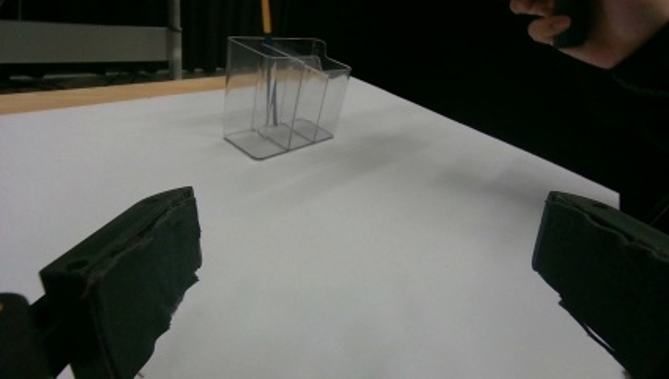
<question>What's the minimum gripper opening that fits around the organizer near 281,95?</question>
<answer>about 132 mm</answer>
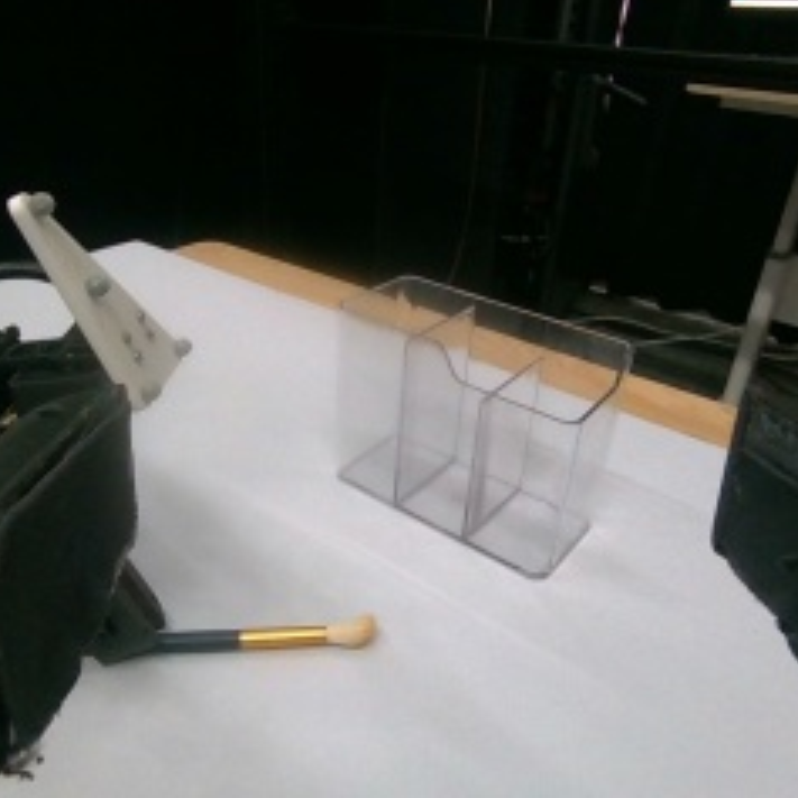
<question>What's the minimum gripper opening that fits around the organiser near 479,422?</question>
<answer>about 131 mm</answer>
